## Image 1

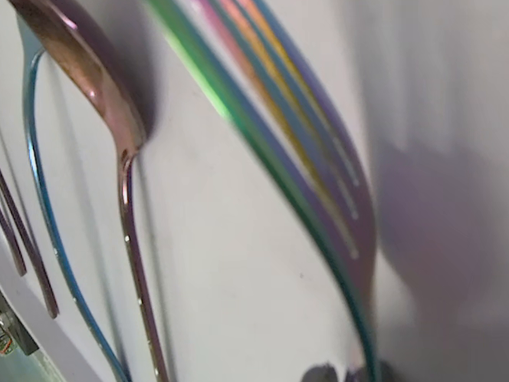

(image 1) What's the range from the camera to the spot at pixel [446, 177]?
~0.065 meters.

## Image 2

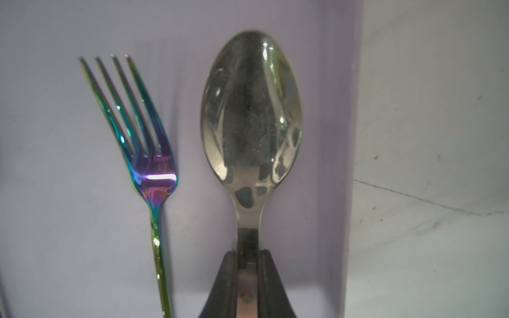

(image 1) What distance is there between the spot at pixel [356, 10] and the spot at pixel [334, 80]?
~0.012 meters.

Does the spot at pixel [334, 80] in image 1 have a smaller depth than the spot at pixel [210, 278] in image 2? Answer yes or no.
Yes.

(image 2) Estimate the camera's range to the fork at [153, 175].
~0.085 meters.

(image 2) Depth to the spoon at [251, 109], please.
~0.076 meters.

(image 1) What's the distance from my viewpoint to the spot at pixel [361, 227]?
~0.076 meters.

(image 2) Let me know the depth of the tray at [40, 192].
~0.086 meters.

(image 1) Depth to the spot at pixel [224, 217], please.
~0.118 meters.

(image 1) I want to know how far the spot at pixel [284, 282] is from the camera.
~0.111 meters.

